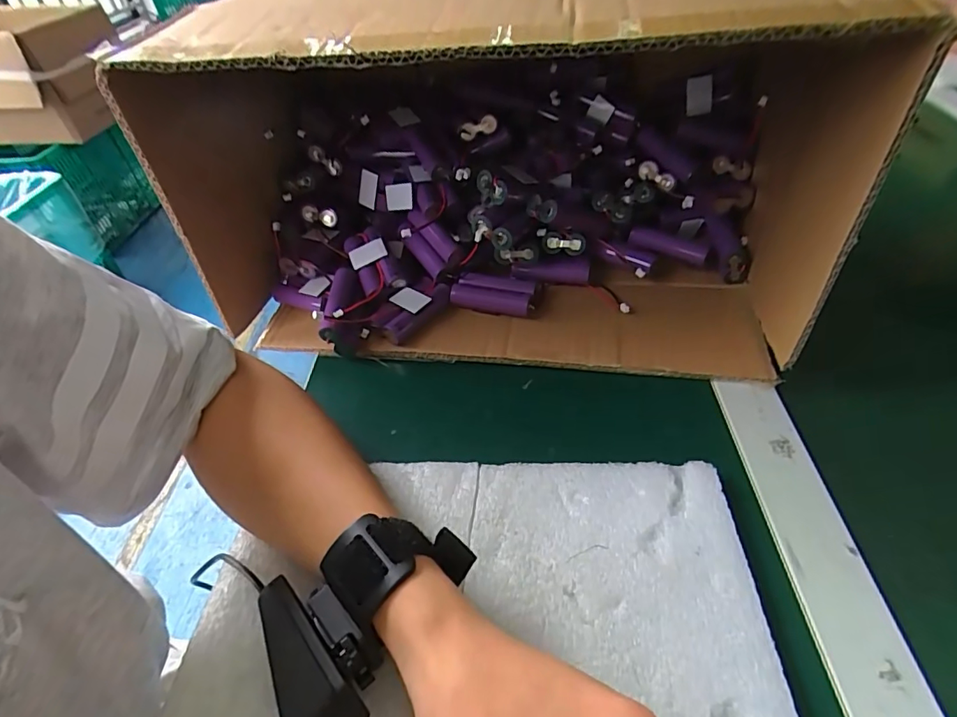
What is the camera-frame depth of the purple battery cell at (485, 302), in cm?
41.4
